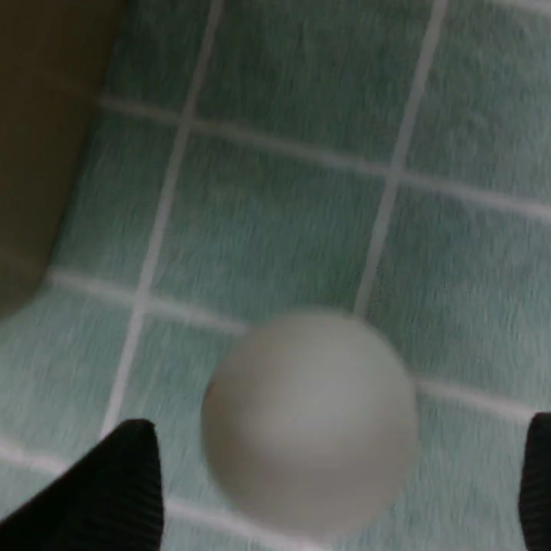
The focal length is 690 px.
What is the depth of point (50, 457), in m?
0.157
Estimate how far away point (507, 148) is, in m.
0.145
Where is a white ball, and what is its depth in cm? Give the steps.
Location: (309, 402)
Edge pixels: (229, 499), (392, 350)
Apparent size = sqrt((392 - 229)**2 + (499 - 350)**2) = 221 px
Actual size ~ 4.8 cm
Distance = focal length * actual size / apparent size = 690 * 4.8 / 221 = 15.0 cm
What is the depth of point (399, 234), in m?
0.148
